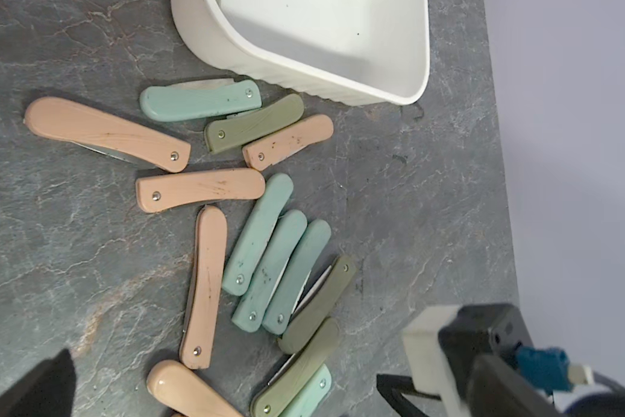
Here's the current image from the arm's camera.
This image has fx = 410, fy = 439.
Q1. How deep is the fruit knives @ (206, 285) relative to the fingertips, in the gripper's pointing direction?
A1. The fruit knives @ (206, 285) is 6 in ahead.

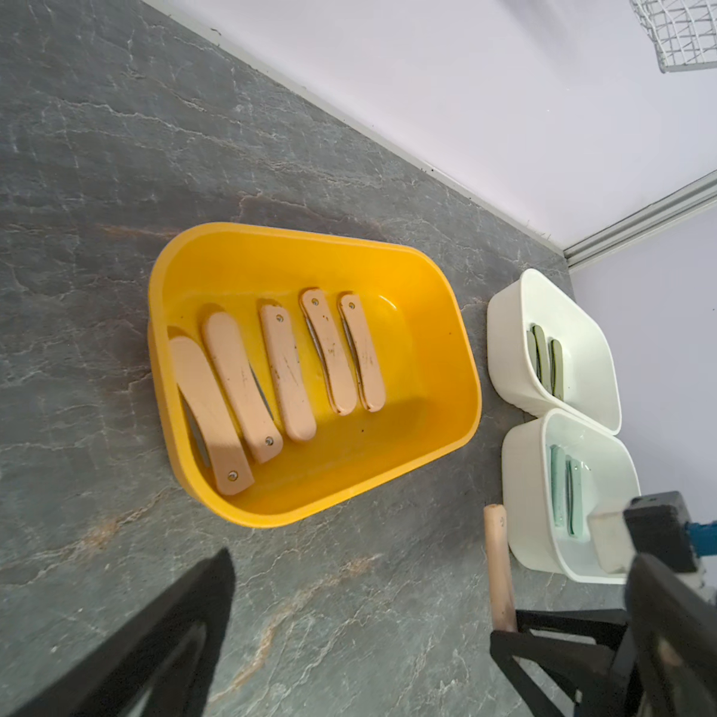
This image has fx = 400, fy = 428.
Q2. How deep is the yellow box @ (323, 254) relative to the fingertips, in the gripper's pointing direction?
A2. The yellow box @ (323, 254) is 9 in ahead.

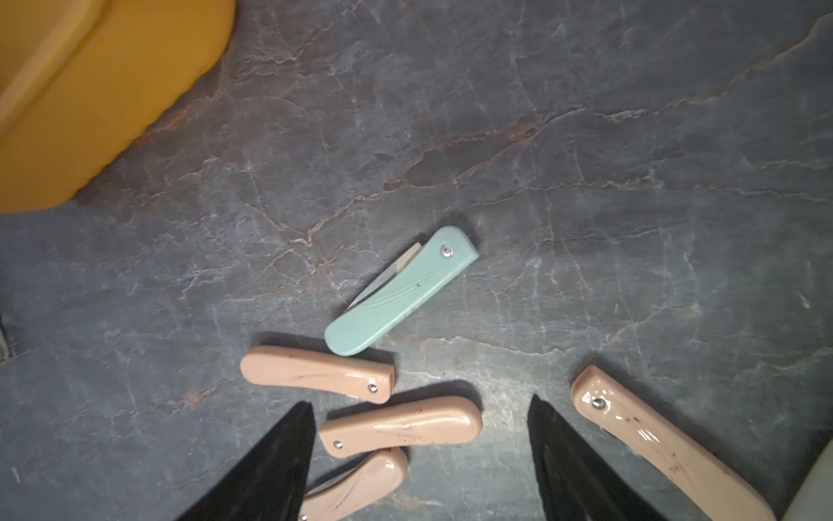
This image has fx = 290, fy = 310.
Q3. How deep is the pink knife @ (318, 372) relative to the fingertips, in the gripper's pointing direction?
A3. The pink knife @ (318, 372) is 2 in ahead.

